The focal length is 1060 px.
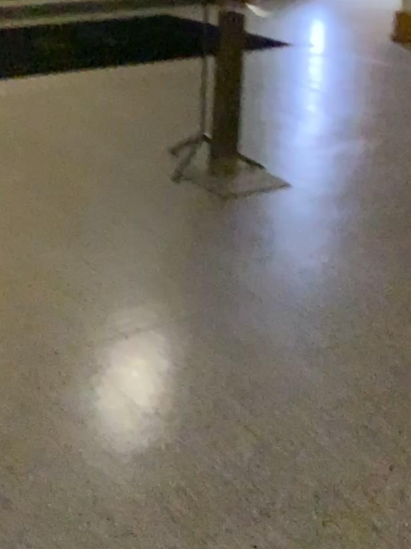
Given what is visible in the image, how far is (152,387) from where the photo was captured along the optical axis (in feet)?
10.6

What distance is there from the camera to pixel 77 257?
4.18 m

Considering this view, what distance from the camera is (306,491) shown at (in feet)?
9.11

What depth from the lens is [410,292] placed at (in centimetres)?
400

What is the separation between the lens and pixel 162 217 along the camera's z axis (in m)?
4.63

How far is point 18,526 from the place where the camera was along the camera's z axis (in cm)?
257

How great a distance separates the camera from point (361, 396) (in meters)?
3.25

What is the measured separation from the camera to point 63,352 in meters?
3.42

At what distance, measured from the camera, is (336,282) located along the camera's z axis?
13.3 feet
